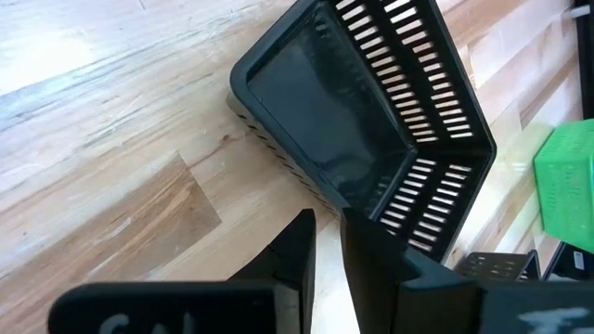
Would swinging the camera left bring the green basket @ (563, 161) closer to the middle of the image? No
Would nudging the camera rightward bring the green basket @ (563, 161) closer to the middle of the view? Yes
